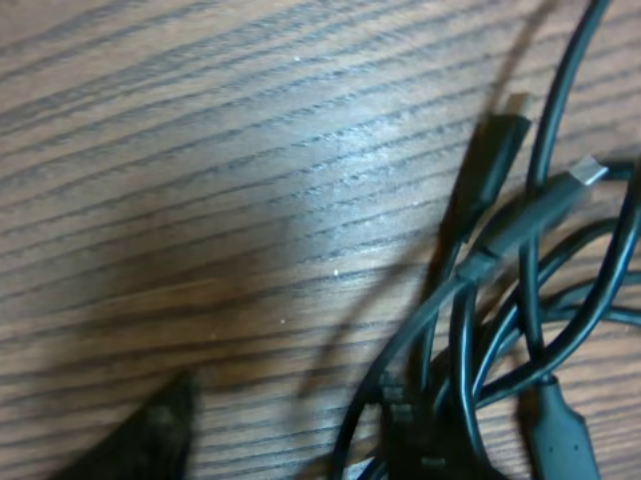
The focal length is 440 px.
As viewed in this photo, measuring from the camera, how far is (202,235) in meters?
0.112

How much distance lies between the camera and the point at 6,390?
106 millimetres

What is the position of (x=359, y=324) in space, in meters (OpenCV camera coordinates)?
(0.010, 0.023, 0.118)

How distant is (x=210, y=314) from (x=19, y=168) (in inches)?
2.43

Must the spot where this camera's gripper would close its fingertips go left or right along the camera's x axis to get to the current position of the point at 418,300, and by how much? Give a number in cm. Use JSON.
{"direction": "right", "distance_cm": 3.4}

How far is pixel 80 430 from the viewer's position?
0.109 m

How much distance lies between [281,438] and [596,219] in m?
0.107

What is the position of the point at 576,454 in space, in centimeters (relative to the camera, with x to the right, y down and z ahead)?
(7.0, 5.9, 12.2)

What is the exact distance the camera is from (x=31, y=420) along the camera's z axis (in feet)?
0.351

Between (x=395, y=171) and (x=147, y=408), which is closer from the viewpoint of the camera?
(x=147, y=408)

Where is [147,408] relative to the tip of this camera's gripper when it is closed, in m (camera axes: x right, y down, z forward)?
(-0.022, -0.005, -0.023)

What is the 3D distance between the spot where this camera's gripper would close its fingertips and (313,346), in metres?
0.023

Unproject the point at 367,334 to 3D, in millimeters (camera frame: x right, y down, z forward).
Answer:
(13, 26, 119)

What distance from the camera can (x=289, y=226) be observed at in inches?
4.54

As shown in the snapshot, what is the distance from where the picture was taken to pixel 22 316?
0.106 meters

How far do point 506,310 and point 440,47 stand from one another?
73 mm

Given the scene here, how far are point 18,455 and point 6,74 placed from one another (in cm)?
9.9

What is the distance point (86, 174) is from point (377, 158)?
0.076 m

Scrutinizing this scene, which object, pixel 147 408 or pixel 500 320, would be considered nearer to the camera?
pixel 147 408

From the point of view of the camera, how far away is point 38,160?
0.349 ft

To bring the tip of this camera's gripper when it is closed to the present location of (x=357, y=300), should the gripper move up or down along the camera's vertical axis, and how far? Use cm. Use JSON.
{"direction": "up", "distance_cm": 1.8}

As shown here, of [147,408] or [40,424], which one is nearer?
[147,408]

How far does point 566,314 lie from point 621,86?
2.62 inches

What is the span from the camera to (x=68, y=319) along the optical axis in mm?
108

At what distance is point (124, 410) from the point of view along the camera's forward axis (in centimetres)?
11.0
